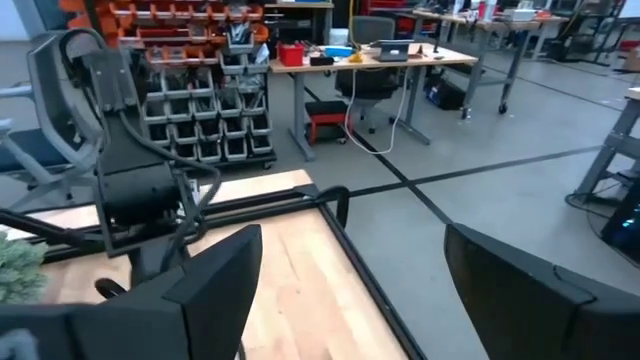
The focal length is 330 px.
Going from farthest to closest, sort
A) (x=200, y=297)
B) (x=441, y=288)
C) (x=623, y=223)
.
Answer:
(x=623, y=223) > (x=441, y=288) > (x=200, y=297)

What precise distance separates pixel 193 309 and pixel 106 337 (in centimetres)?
2.1

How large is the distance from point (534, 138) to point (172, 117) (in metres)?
3.312

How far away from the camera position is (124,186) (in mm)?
294

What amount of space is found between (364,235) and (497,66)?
13.450 ft

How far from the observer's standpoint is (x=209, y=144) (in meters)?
2.322

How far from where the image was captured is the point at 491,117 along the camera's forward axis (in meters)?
3.664

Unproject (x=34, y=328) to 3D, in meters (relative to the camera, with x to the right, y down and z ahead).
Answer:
(-0.031, 0.016, 0.035)

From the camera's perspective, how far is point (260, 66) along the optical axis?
212.8 cm

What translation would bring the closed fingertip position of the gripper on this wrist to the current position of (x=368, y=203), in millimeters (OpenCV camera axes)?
(316, 134, 2131)

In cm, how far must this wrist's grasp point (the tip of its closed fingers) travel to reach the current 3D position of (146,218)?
26.6

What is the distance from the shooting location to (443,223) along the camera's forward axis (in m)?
2.091

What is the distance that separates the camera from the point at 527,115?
3.748m

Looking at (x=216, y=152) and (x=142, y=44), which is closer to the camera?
(x=142, y=44)

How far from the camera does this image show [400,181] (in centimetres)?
249.3

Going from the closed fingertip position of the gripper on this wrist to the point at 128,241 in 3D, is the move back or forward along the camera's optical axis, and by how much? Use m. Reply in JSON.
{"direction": "forward", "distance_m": 0.185}

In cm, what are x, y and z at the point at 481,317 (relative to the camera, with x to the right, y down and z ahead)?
(4.3, 3.6, 8.6)

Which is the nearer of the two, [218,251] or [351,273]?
[218,251]

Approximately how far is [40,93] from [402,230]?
2101mm

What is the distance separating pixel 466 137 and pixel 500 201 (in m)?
1.087

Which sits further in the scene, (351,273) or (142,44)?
(142,44)

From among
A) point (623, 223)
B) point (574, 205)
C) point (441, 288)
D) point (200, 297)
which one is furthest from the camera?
point (574, 205)

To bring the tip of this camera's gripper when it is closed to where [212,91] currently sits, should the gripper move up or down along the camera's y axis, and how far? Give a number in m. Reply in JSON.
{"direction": "up", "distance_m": 0.618}

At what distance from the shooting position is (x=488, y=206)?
7.445 feet

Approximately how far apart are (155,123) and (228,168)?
571 mm

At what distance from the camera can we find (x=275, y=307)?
0.577 meters

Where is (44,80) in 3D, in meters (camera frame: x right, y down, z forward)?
(-1.414, -0.516, 1.642)
